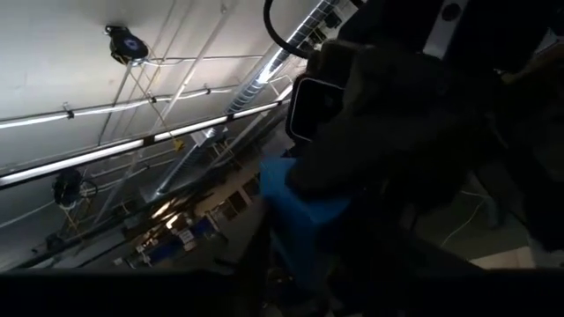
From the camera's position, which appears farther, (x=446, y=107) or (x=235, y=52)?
(x=235, y=52)

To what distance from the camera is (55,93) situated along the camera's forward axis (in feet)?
8.07

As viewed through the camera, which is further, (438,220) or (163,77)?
(163,77)

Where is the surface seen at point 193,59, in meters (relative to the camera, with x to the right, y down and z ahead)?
(-1.059, -1.192, 3.322)

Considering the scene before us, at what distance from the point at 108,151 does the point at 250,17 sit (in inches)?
85.25

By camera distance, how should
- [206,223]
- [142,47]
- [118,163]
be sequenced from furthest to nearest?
[206,223], [118,163], [142,47]

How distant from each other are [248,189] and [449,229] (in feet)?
10.66

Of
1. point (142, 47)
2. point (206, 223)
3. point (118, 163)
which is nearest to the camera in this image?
point (142, 47)

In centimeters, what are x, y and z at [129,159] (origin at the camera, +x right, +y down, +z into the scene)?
(-227.5, -2.1, 416.5)

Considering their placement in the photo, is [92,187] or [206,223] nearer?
[92,187]

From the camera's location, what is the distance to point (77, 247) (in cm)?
444.2

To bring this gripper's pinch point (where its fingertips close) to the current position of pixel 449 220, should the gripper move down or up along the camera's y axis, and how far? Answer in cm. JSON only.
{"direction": "down", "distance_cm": 57.0}

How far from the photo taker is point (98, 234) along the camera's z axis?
4.54 m

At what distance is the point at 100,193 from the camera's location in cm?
428.1

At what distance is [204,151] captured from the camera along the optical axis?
514.5 centimetres

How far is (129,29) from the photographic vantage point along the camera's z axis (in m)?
2.41

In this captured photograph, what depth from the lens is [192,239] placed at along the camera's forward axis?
469.7cm

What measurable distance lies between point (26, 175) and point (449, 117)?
2.73m

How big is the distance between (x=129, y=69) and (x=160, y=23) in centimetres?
57.2

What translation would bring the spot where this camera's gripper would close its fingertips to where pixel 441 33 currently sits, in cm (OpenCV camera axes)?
(5.8, -7.5, 1.3)

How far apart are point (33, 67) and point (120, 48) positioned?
62.7 cm

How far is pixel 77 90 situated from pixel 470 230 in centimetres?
372.2

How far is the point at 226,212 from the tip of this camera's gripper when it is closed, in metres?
4.98

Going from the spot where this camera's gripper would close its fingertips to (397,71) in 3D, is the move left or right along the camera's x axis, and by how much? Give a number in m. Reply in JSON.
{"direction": "right", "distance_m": 0.038}

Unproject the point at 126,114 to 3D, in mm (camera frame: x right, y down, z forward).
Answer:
(-1876, -552, 3375)

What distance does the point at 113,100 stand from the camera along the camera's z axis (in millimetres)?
3003

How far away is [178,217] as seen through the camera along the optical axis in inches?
188.88
